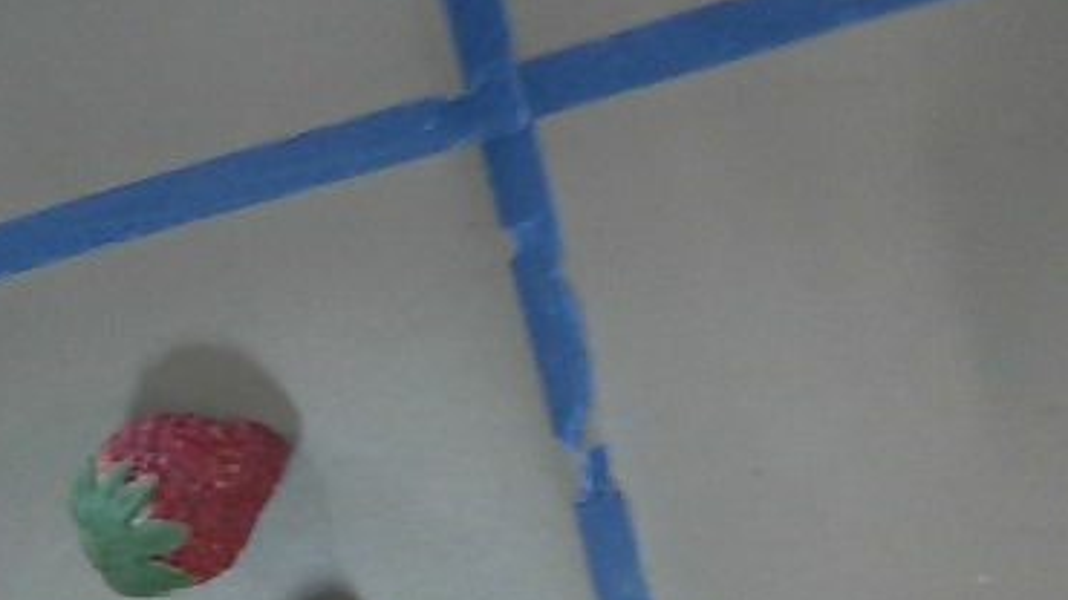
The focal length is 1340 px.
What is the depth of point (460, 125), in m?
0.231
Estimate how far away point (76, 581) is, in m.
0.268
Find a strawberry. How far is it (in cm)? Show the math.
Pixel: (171, 491)
Edge pixels: (122, 592), (208, 419)
Size in pixels = √((208 - 122)² + (592 - 419)²) = 193 px
Physical size ≈ 3.4 cm
Depth = focal length · physical size / size in pixels = 1340 · 3.4 / 193 = 23.6 cm
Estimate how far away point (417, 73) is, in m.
0.230
